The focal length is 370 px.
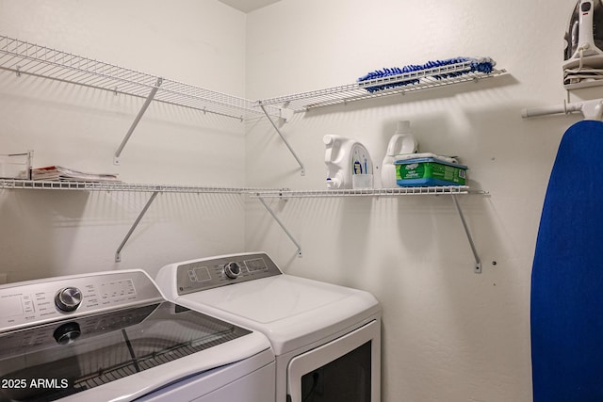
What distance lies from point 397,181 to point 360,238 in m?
0.53

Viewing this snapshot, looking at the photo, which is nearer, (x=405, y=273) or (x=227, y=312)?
(x=227, y=312)

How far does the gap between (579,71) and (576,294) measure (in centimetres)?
75

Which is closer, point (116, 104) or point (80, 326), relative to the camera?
point (80, 326)

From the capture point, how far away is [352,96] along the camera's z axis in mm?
1835

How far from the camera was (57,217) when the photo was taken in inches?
60.1

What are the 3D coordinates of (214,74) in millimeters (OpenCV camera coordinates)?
(-513, -743, 2176)

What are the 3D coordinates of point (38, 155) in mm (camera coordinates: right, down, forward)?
(-1050, -180, 1475)

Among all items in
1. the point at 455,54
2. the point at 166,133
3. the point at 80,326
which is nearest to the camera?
the point at 80,326

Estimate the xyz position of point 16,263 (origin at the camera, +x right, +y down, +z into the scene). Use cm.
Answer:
(-110, 24, 143)

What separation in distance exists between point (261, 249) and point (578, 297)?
1.58 meters

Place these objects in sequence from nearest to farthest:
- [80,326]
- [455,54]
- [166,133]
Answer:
[80,326] < [455,54] < [166,133]

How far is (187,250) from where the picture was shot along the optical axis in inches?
79.7

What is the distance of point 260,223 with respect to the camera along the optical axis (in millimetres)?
2293

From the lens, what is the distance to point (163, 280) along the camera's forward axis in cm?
170

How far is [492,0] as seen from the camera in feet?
4.83

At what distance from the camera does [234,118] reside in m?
2.30

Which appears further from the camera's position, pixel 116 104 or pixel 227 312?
pixel 116 104

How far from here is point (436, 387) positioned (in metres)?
1.59

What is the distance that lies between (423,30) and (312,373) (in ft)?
4.91

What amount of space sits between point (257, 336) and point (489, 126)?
3.91ft

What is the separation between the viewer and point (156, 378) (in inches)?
35.4

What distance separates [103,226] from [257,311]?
0.83m
